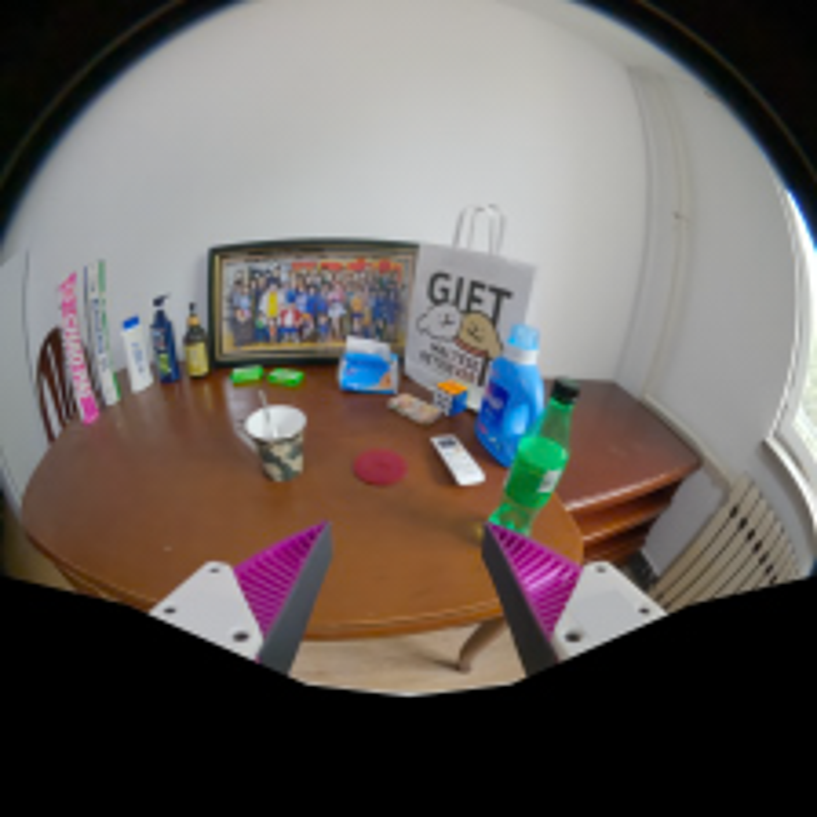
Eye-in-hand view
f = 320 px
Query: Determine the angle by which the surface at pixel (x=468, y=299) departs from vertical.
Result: approximately 0 degrees
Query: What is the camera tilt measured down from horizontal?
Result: approximately 30 degrees
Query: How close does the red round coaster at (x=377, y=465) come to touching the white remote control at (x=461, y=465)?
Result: approximately 2.5 inches
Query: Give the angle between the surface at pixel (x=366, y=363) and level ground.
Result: approximately 89 degrees
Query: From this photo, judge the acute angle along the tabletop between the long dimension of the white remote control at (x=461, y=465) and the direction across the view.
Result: approximately 82 degrees
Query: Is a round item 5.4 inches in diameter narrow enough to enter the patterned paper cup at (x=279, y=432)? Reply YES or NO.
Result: NO
